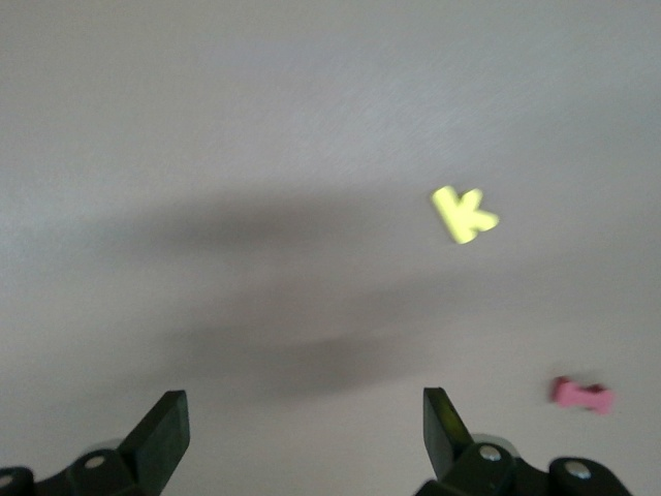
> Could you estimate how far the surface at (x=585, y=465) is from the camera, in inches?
Its depth is about 3.7 in.
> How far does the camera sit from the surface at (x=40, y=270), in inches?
Roughly 8.7 in from the viewpoint.
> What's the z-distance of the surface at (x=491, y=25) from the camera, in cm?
The camera is 20.3 cm from the surface at (x=491, y=25).
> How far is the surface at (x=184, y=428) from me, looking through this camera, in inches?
Estimated at 5.7 in.
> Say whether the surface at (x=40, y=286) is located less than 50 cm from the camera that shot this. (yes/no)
yes
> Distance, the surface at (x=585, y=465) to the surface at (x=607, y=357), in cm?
Roughly 17.9 cm.
